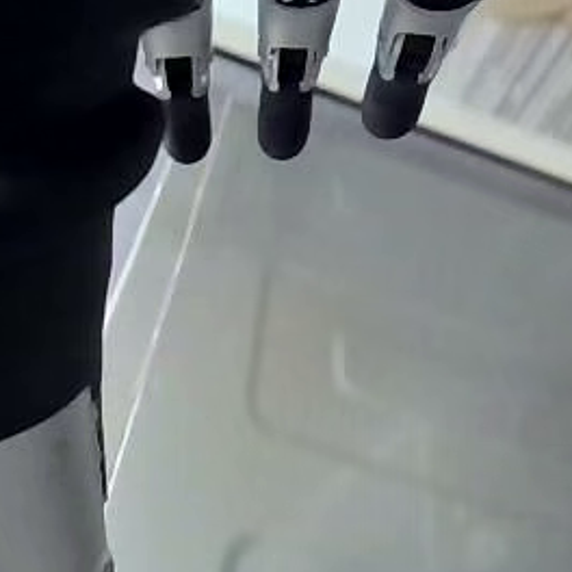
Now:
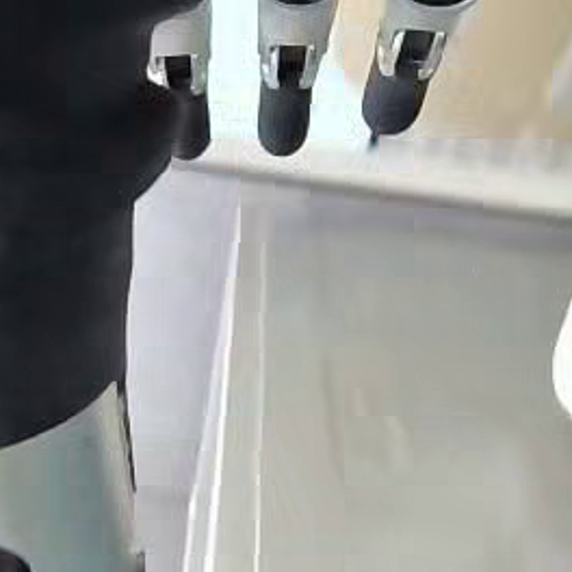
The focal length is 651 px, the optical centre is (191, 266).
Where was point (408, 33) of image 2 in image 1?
on the gripper
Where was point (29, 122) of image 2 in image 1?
on the gripper
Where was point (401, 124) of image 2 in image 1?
on the gripper
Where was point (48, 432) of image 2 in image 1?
on the gripper
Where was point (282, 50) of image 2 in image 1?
on the gripper
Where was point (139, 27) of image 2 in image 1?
on the gripper
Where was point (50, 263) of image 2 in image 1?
on the gripper
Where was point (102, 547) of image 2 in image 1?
on the gripper
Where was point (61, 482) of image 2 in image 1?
on the gripper
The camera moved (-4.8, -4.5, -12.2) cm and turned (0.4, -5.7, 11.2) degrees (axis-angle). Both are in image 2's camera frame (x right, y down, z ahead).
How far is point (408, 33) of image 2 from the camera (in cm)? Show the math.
In image 1: it moves with the camera, so can't triangulate
Depth by eye ≈ 14.7 cm
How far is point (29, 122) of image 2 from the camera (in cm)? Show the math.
In image 1: it moves with the camera, so can't triangulate
Depth by eye ≈ 5.0 cm
